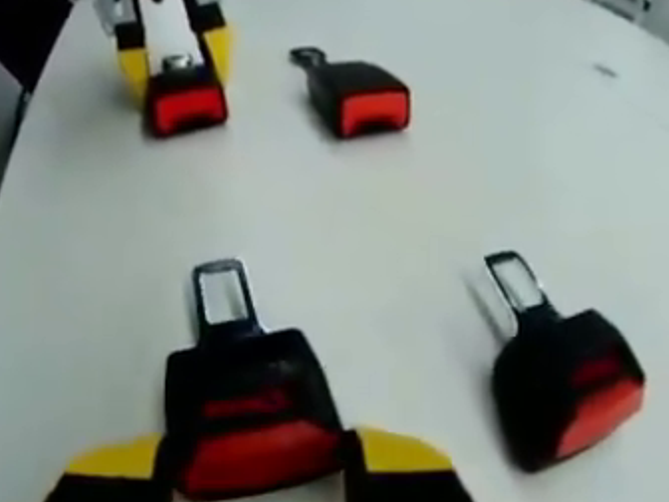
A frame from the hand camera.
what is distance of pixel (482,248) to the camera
The camera is 18.7 centimeters from pixel (482,248).

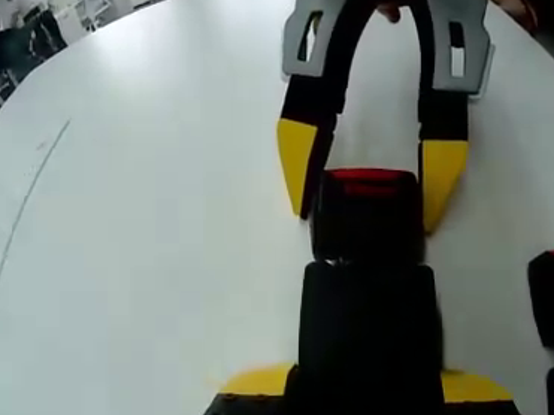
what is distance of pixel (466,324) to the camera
The camera is 11.7 centimeters from pixel (466,324).

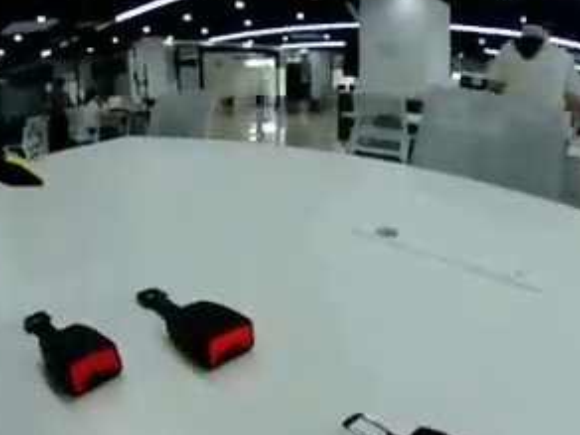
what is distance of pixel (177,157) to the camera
The camera is 126.4 centimeters from pixel (177,157).

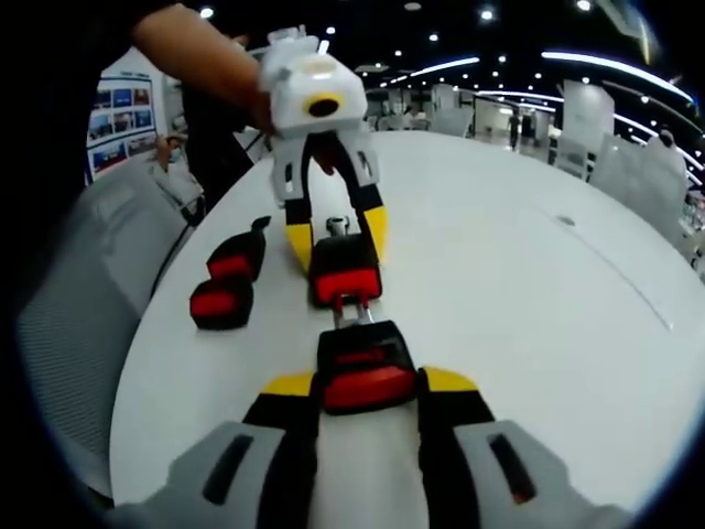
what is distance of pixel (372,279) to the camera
The camera is 16.5 centimeters from pixel (372,279).

